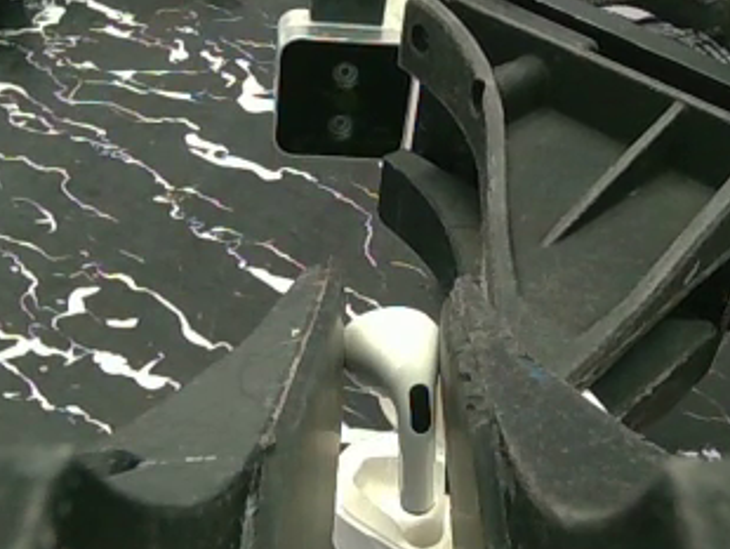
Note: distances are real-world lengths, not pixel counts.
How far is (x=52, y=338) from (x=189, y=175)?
0.11 meters

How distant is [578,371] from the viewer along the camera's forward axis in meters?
0.15

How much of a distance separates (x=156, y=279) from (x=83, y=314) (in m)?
0.03

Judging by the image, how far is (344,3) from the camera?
0.894 ft

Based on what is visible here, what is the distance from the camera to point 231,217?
405 millimetres

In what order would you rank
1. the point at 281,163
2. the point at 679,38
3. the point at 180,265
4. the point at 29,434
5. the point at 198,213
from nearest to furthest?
the point at 679,38 < the point at 29,434 < the point at 180,265 < the point at 198,213 < the point at 281,163

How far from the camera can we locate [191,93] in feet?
1.54

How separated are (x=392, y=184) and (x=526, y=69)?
0.06 m

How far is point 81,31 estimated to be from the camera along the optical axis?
49.6 cm

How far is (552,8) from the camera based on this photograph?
225mm

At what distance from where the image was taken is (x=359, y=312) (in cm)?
37.3

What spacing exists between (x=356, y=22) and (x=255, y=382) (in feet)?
0.64

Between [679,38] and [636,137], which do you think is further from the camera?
[679,38]

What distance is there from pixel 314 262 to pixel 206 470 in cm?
31.5

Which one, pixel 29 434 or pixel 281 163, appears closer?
pixel 29 434

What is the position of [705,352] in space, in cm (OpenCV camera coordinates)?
(7.8, 1.8, 21.1)

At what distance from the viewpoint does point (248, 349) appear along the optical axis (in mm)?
114

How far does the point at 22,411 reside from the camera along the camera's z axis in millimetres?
321

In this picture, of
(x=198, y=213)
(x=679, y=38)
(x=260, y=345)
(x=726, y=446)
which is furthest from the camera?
(x=198, y=213)

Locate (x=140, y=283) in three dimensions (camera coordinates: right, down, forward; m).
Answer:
(-0.088, 0.003, 0.369)

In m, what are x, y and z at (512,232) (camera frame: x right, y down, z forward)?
(0.029, -0.008, 0.181)

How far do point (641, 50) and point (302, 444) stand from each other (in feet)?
0.51

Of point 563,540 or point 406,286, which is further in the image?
point 406,286
